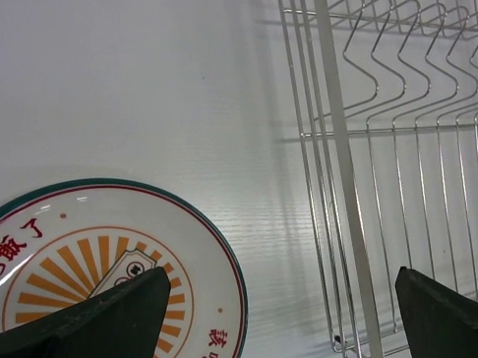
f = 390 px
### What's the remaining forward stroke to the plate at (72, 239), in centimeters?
~8.4 centimeters

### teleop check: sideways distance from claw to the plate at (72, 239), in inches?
5.9 inches left

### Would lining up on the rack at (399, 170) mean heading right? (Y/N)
Y

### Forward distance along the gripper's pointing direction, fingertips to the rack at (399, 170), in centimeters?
~22.5 centimeters

